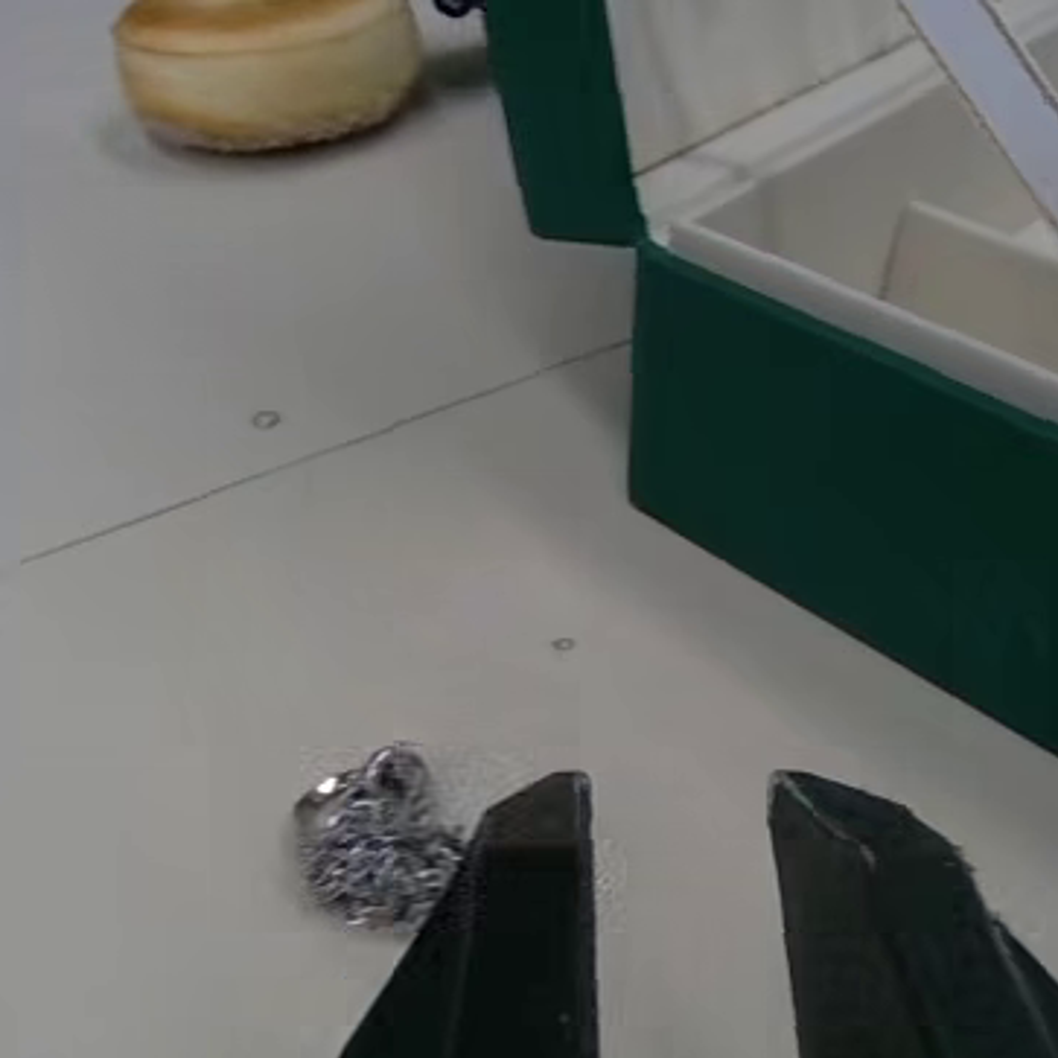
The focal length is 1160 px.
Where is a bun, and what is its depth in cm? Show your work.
Location: (225, 74)
Opposite edges: (120, 75), (415, 75)
Size in the image = 415 - 120 = 295 px
Physical size: about 8.6 cm
Depth = focal length * physical size / size in the image = 1160 * 8.6 / 295 = 33.8 cm
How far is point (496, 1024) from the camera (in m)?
0.066
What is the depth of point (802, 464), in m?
0.198
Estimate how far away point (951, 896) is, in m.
0.073
